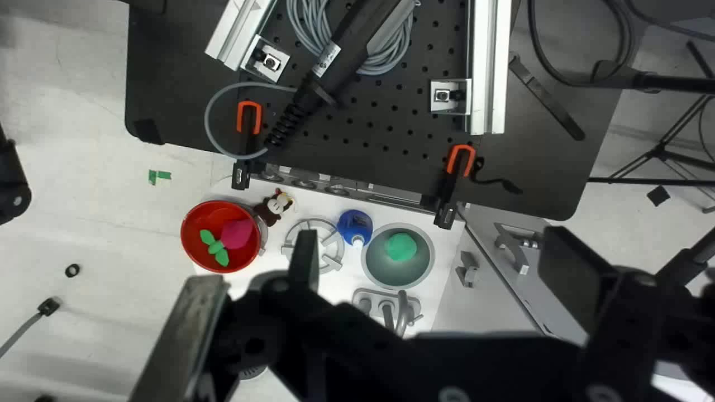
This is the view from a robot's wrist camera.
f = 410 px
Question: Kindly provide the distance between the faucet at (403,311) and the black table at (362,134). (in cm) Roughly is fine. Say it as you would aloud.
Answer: fifty-five centimetres

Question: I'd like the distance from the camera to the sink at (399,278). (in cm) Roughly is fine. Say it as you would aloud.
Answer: ninety-four centimetres

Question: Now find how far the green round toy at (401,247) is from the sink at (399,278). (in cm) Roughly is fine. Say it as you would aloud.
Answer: eight centimetres

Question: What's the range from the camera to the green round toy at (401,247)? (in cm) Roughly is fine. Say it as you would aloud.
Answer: ninety-two centimetres

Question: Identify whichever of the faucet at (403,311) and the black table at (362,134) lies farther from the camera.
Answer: the faucet

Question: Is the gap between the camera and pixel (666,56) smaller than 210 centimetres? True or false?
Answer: true

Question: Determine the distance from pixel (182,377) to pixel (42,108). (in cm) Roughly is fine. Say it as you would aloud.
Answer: one hundred fifty-four centimetres

